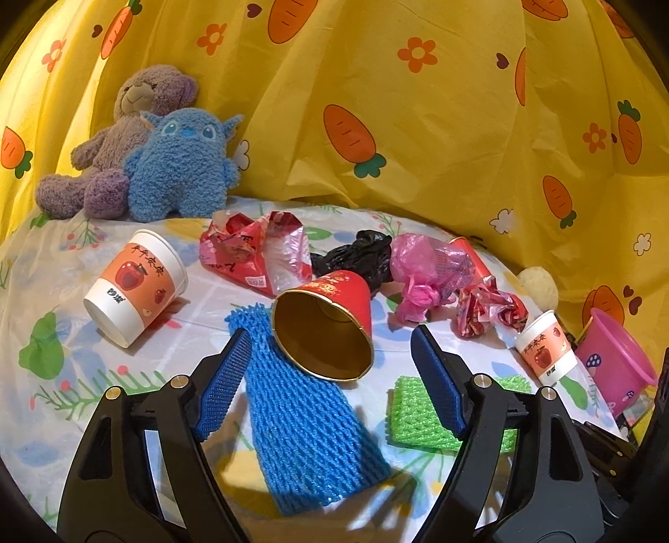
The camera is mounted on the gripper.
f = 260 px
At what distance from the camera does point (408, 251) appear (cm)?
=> approximately 27.3 centimeters
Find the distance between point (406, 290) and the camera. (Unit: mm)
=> approximately 240 millimeters
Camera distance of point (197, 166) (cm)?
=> approximately 32.3 centimeters
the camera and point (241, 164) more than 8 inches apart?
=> yes
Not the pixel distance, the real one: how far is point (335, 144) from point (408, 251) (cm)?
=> approximately 29.8 centimeters
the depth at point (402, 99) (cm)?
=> approximately 39.2 centimeters
